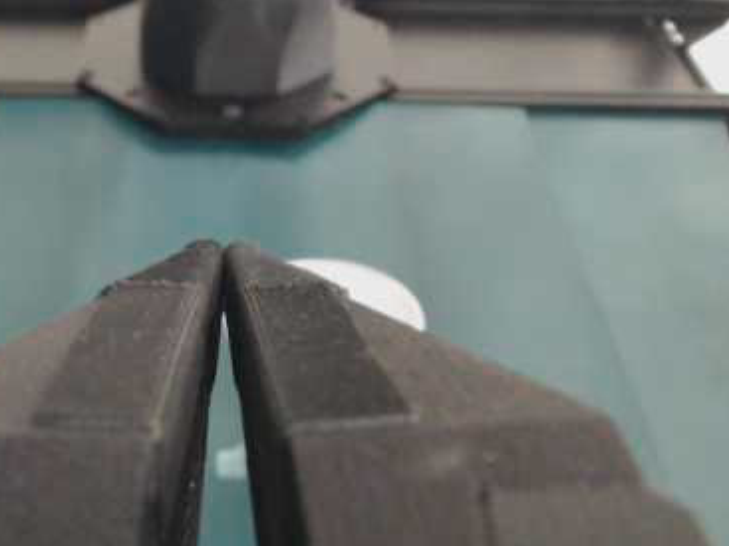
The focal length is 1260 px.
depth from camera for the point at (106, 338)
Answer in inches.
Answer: Somewhere near 4.6 in.
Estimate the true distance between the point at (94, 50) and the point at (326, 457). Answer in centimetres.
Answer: They're about 71.9 cm apart.
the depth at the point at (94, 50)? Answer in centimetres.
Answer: 77.6 cm from the camera.
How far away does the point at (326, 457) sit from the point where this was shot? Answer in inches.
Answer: Approximately 3.7 in.
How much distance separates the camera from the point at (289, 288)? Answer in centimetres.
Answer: The depth is 13.6 cm.
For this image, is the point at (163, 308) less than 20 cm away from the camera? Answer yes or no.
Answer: Yes
